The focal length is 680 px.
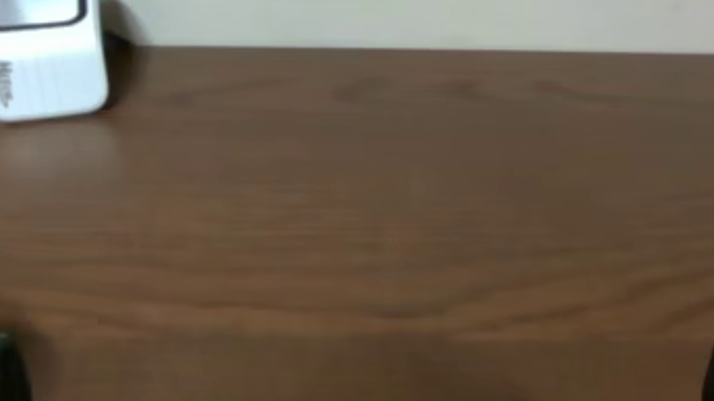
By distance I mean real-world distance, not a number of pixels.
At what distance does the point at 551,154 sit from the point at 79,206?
12.02 inches

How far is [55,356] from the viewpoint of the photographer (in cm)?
31.0

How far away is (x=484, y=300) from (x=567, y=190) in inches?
4.69

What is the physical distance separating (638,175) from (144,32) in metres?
0.43

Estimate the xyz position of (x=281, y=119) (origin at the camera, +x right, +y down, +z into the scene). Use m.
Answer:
(-0.056, -0.060, 0.495)

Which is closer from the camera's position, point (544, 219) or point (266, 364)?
point (266, 364)

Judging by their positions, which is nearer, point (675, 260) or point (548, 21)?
point (675, 260)

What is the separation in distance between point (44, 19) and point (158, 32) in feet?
0.41

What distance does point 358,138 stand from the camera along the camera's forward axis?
474 millimetres

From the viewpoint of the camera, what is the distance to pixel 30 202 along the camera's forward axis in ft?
1.33

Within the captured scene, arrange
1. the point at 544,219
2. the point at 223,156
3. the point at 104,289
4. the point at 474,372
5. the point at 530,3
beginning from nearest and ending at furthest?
the point at 474,372 < the point at 104,289 < the point at 544,219 < the point at 223,156 < the point at 530,3

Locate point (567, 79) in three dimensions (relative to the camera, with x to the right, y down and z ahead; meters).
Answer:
(0.176, -0.101, 0.557)

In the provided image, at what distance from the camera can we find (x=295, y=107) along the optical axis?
51.1 cm

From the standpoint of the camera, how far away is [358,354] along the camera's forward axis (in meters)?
0.31

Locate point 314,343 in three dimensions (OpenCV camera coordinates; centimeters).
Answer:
(-2.0, 6.6, 31.9)

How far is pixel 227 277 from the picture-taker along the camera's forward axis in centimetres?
35.4

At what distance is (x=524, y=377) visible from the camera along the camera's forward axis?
0.30m

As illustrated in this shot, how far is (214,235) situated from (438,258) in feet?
0.41

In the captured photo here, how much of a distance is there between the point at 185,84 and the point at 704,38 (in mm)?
462

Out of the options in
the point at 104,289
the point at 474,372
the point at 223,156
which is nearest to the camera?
the point at 474,372

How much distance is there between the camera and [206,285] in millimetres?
349

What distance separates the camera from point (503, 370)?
0.31m
